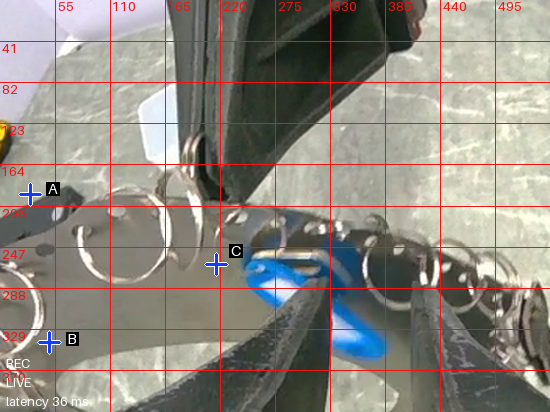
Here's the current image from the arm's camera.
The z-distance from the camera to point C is 6.8 inches.
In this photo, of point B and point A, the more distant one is point A.
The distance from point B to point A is 26.5 inches.
